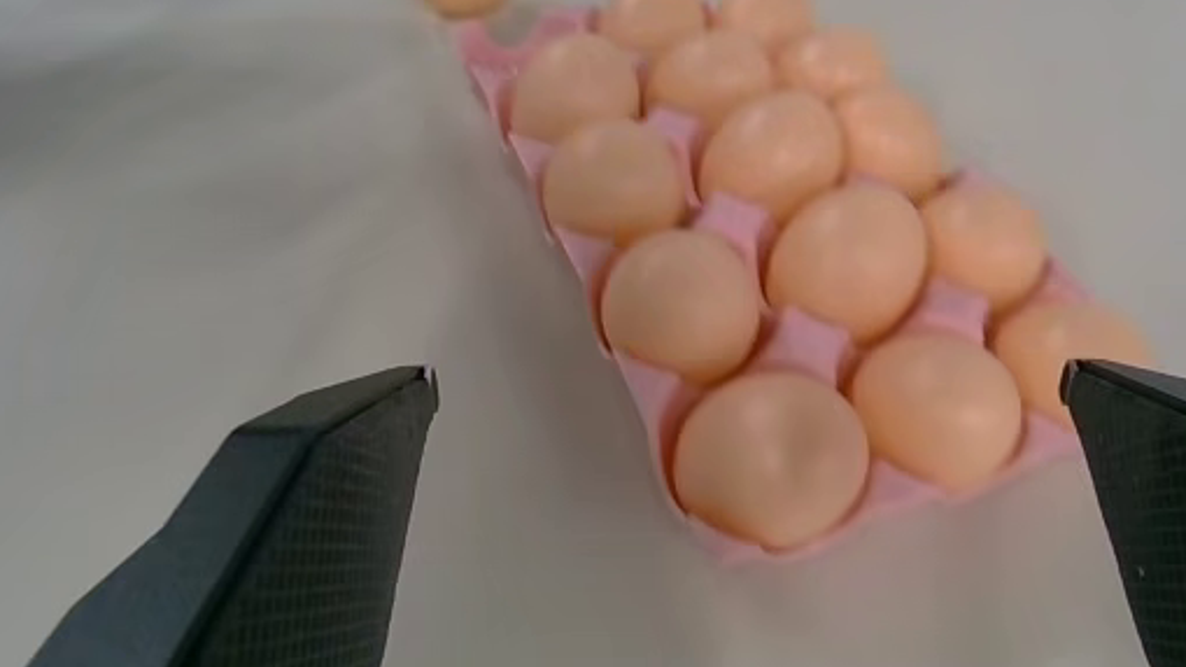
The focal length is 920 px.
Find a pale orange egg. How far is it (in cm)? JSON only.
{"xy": [772, 460], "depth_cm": 19.7}
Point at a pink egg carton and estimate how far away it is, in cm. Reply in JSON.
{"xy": [798, 343], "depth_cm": 22.6}
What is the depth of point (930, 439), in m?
0.21
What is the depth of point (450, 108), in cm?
34.9
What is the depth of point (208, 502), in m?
0.07
